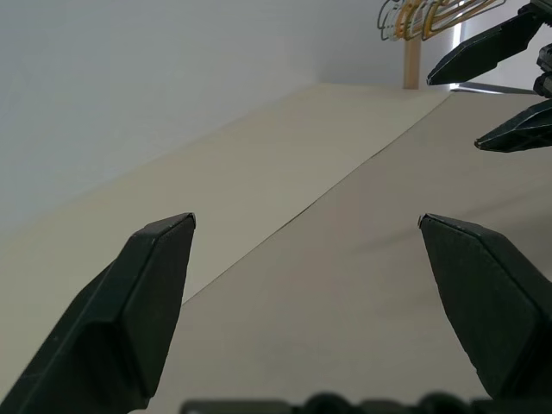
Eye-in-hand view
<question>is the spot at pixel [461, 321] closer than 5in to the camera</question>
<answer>yes</answer>
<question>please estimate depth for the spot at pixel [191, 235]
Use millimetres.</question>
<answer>102mm</answer>
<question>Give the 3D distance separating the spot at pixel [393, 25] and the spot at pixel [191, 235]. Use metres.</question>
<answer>0.792m</answer>
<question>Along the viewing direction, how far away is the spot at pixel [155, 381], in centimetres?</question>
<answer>7.4cm</answer>
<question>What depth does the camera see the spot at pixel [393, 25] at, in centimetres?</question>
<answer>73.0cm</answer>
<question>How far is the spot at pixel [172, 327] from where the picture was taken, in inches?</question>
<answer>3.3in</answer>
